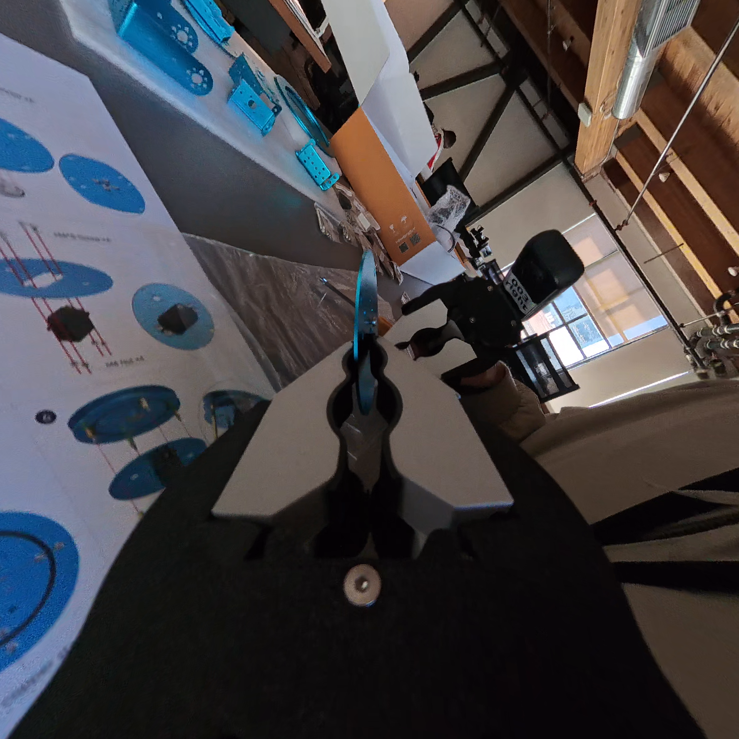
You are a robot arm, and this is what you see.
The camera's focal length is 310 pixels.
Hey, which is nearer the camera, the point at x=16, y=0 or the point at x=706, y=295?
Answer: the point at x=16, y=0
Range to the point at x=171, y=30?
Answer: 268 millimetres
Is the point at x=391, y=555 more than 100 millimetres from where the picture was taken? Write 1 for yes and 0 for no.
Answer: 1
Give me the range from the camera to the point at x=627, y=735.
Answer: 37 millimetres
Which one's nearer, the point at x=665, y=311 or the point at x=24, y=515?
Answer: the point at x=24, y=515
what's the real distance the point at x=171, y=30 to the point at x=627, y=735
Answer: 456 millimetres
